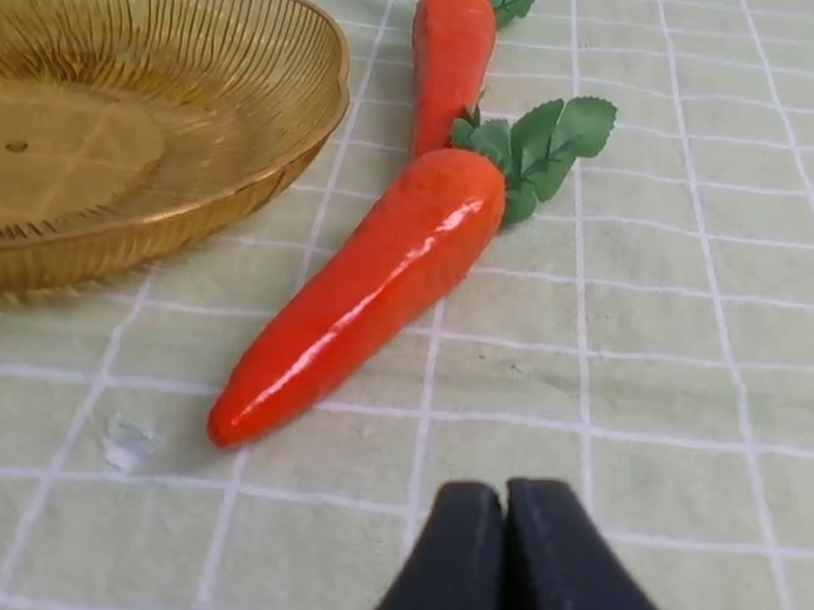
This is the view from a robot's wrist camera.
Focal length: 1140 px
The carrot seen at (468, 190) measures 3.6 centimetres across.
